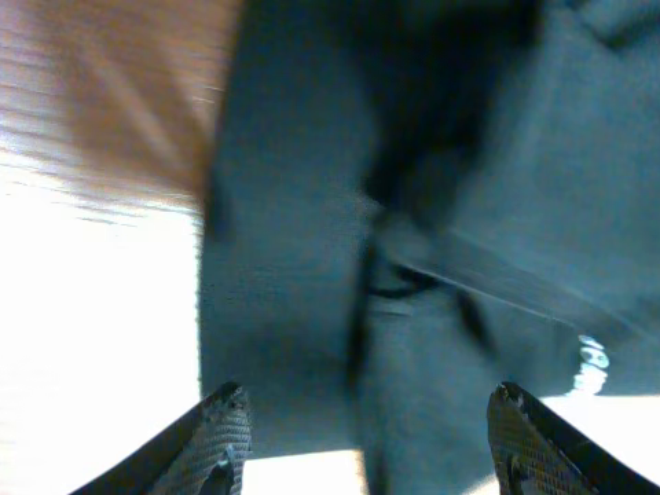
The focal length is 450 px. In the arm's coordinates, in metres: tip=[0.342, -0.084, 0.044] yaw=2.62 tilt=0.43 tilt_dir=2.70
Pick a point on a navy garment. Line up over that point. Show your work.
Navy garment: at (510, 212)
Going straight down, the gripper lands at: (298, 289)
Offset right in the image ~ 0.078 m
Offset up in the image ~ 0.016 m
Image right, in the arm's axes = (cos(yaw), sin(yaw)) = (cos(2.62), sin(2.62)) = (-0.867, 0.498)
Image up, in the arm's axes = (-sin(yaw), cos(yaw)) = (-0.498, -0.867)
Move = offset right * image right + offset up * image up = 0.078 * (-0.867, 0.498) + 0.016 * (-0.498, -0.867) = (-0.076, 0.025) m
Goal = tip + move = (0.342, -0.084) + (-0.076, 0.025) = (0.266, -0.059) m
Distance to move = sqrt((-0.076)**2 + 0.025**2) = 0.080 m
Lined up before the move (within 0.02 m)? 0.080 >= 0.02, so no
